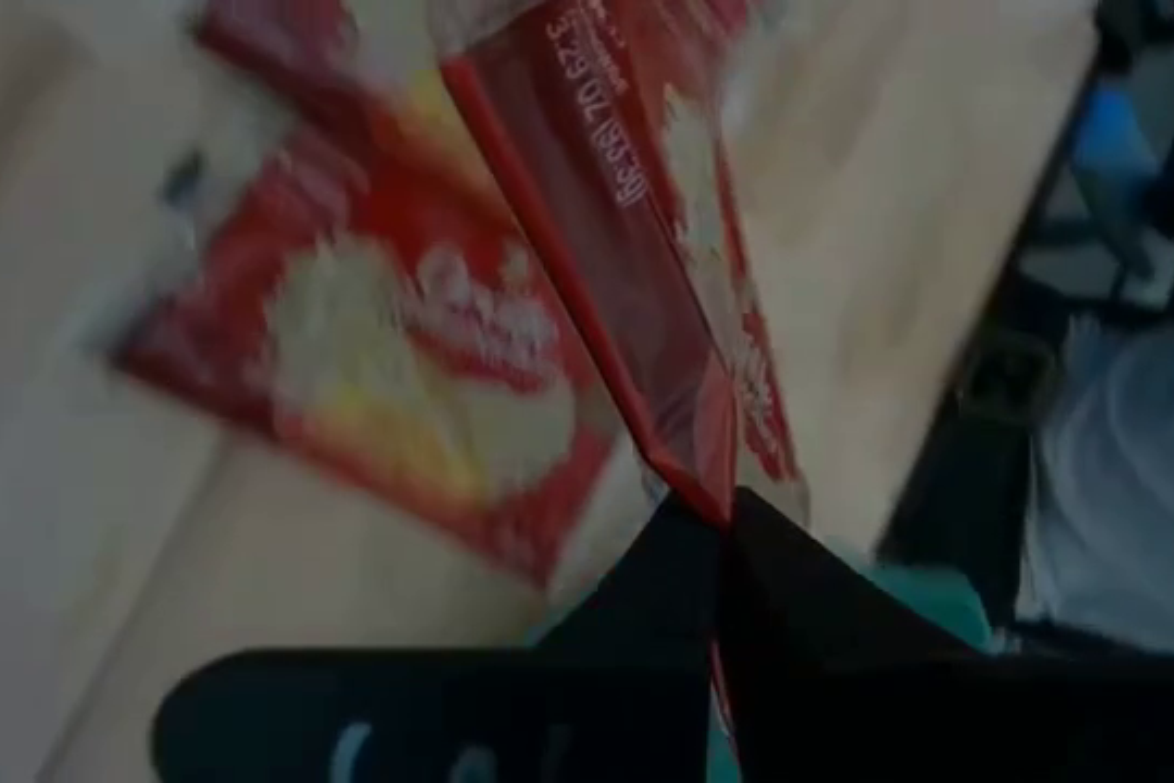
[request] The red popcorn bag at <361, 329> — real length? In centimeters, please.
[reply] ~15.7 centimeters.
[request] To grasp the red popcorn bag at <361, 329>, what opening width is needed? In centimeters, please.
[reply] ~10.0 centimeters.
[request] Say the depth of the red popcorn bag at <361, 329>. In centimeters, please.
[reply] ~22.9 centimeters.
